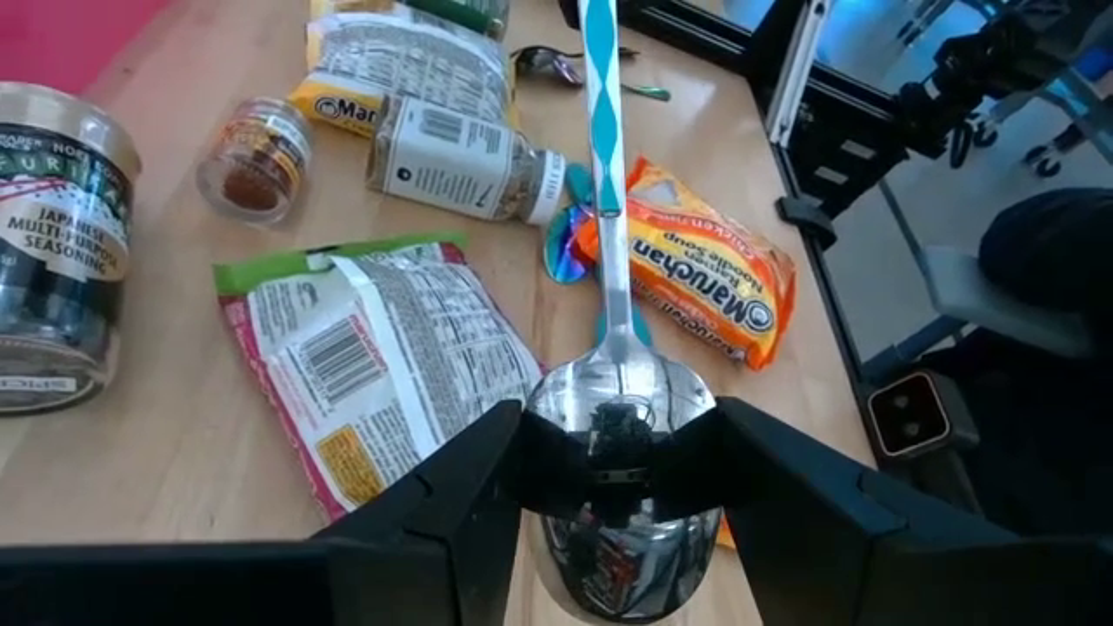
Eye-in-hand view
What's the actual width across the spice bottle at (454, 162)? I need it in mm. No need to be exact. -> 53
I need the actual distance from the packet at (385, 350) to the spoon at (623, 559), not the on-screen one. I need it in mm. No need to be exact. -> 152
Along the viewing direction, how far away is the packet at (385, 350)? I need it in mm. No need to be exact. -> 221
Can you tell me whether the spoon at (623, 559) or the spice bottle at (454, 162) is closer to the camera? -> spoon
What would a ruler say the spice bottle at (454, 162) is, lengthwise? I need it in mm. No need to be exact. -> 104
